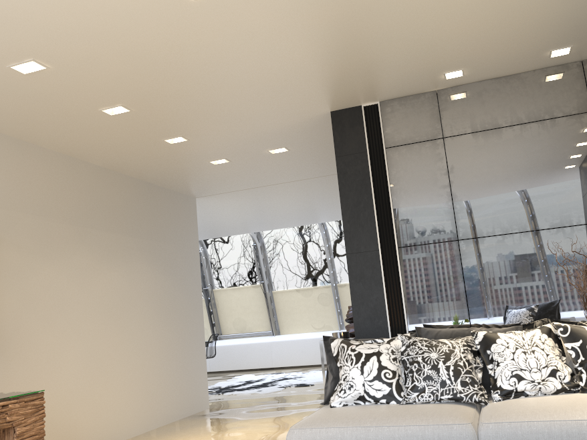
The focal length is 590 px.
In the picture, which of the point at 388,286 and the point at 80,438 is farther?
the point at 80,438

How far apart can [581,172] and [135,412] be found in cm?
499

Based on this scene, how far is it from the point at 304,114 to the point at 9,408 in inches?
130

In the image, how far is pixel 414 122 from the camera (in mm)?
5127

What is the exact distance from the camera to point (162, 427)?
6.80 meters

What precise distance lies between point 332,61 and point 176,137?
200 cm

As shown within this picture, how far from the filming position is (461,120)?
5.00 meters

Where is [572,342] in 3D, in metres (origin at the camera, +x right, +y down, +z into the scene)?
(1.87, 0.82, 4.02)

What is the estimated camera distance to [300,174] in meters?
7.70

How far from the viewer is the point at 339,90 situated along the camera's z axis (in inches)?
193

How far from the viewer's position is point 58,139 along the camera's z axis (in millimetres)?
5438

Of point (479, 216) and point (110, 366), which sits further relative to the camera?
point (110, 366)

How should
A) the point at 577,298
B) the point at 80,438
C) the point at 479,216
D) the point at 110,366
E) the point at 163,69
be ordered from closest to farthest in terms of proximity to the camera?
the point at 163,69 → the point at 577,298 → the point at 479,216 → the point at 80,438 → the point at 110,366

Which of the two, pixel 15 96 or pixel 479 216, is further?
pixel 479 216

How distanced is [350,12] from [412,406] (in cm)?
254

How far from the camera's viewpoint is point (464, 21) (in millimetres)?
3891

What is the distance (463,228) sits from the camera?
192 inches

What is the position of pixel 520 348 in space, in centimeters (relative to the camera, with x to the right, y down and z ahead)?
(151, 85, 398)

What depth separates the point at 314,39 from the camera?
3.95 m

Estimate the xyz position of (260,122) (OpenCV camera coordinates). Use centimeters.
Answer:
(-31, -91, 551)

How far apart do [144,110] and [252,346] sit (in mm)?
9269

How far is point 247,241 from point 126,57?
9.81m

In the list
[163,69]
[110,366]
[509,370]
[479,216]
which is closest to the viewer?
[509,370]
